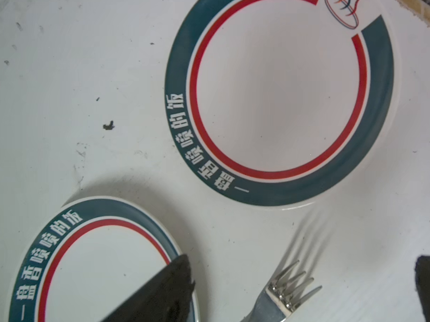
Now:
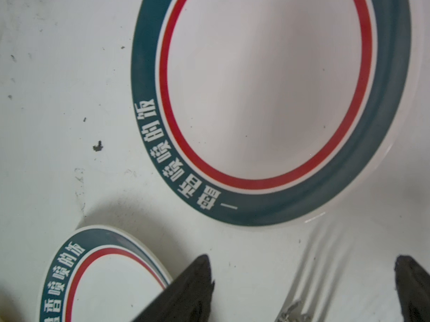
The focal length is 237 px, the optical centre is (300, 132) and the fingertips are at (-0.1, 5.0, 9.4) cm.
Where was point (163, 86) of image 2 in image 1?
[192, 85]
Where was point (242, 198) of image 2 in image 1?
[253, 184]
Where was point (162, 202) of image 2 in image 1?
[172, 183]
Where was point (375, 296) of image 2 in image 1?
[346, 268]
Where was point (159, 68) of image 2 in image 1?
[192, 69]
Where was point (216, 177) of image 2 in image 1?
[231, 166]
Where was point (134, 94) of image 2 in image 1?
[166, 87]
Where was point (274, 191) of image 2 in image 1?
[280, 182]
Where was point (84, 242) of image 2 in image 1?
[84, 212]
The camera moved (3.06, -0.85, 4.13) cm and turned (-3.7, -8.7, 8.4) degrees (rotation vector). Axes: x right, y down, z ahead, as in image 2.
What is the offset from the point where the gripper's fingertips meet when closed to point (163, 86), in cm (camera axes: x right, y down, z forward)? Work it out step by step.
Same point in image 1: (192, 85)
Lens distortion: small
Without the rotation = (192, 85) rotated by (3.7, 8.7, -8.4) degrees = (225, 85)
Shift in x = 225 - 163 = 62 px
Pixels from centre = 225 - 300 = -75 px
Depth = (focal length * move right - pixels from centre * move ahead) / shift = (237 * 3.06 - (-75) * 4.13) / 62 = (725.22 - (-309.75)) / 62 = 1034.97 / 62 = 16.7 cm
Right of the camera: about -9.7 cm
Down from the camera: about -3.0 cm
From the fingertips = (right, down, depth) - fingertips = (-9.7, -3.0, 16.7) - (-0.1, 5.0, 9.4) = (-9.6, -8.0, 7.3) cm
Would the fingertips close on that exact spot? no
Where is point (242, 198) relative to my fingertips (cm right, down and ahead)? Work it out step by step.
Same point in image 1: (253, 184)
Lens distortion: small
Without the rotation = (253, 184) rotated by (3.7, 8.7, -8.4) degrees = (297, 171)
Shift in x = 297 - 242 = 55 px
Pixels from centre = 297 - 300 = -3 px
Depth = (focal length * move right - pixels from centre * move ahead) / shift = (237 * 3.06 - (-3) * 4.13) / 55 = (725.22 - (-12.39)) / 55 = 737.61 / 55 = 13.4 cm
Right of the camera: about -3.3 cm
Down from the camera: about 3.5 cm
From the fingertips = (right, down, depth) - fingertips = (-3.3, 3.5, 13.4) - (-0.1, 5.0, 9.4) = (-3.2, -1.5, 4.0) cm
Would the fingertips close on that exact spot? no
